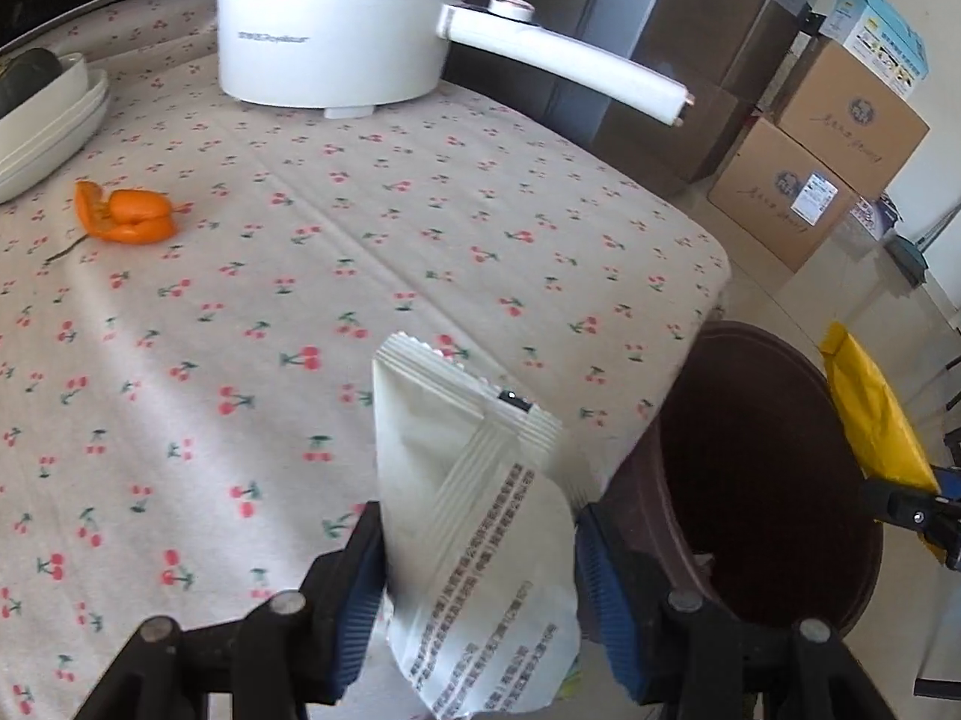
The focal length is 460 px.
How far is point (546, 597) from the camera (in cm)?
9.9
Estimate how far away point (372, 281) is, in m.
0.220
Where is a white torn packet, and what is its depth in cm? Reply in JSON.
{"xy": [485, 484], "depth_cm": 10.4}
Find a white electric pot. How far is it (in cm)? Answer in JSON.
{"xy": [344, 22], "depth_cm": 23.8}
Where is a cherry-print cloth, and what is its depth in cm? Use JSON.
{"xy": [136, 434], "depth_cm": 15.8}
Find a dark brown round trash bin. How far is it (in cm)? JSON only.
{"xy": [742, 471], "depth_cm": 42.1}
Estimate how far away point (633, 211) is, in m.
0.324
